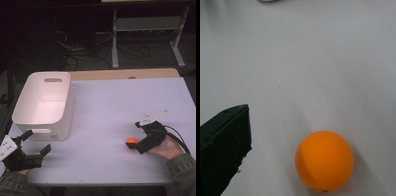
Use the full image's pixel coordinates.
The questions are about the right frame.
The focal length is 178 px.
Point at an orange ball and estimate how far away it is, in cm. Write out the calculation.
Pixel: (324, 161)
Endpoints: (295, 160), (353, 160)
Size in pixels = 353 - 295 = 58 px
Physical size: about 3.8 cm
Distance = focal length * physical size / size in pixels = 178 * 3.8 / 58 = 11.7 cm
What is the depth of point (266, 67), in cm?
20.3
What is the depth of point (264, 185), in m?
0.136
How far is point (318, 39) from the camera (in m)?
0.221
